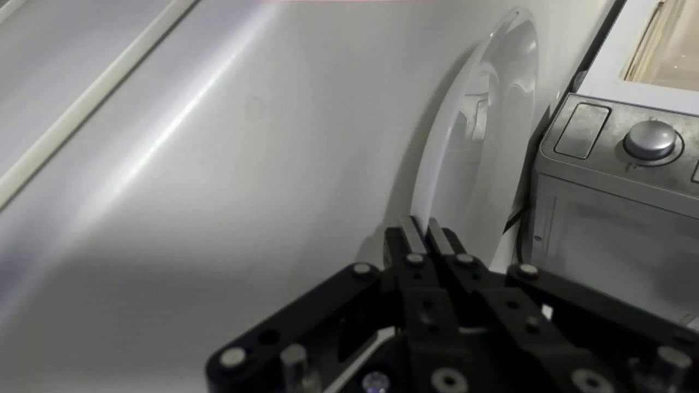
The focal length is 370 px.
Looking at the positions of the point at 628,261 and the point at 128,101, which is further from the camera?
the point at 628,261

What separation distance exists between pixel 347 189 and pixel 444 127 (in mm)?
57

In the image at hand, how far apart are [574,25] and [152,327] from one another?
1.329 ft

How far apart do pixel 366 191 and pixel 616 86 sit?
1.152 feet

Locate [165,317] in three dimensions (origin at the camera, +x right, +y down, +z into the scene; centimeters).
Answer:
(-5.1, 3.5, 10.7)

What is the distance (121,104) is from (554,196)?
38.2 centimetres

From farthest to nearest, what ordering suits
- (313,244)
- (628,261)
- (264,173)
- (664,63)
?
(664,63), (628,261), (313,244), (264,173)

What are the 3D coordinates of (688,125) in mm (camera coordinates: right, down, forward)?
(277, -56, 301)

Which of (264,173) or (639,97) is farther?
(639,97)

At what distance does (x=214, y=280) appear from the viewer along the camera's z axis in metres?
0.116

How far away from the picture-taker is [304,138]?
0.124 metres

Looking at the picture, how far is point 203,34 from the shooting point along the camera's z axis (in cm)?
10.3

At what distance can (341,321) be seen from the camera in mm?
104

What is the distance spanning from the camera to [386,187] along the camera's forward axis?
6.88 inches

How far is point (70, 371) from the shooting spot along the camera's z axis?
9.1 cm

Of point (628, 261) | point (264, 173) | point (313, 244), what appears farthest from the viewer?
point (628, 261)

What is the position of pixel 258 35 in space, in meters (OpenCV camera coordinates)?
(-0.023, -0.043, 0.099)

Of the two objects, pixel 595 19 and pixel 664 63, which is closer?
pixel 595 19

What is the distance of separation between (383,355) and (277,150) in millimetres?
67

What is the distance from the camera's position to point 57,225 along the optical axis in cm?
8.5

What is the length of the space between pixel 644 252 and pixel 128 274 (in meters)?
0.432

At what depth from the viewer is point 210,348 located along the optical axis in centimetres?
12.5

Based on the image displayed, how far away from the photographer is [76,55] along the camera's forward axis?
0.147 meters
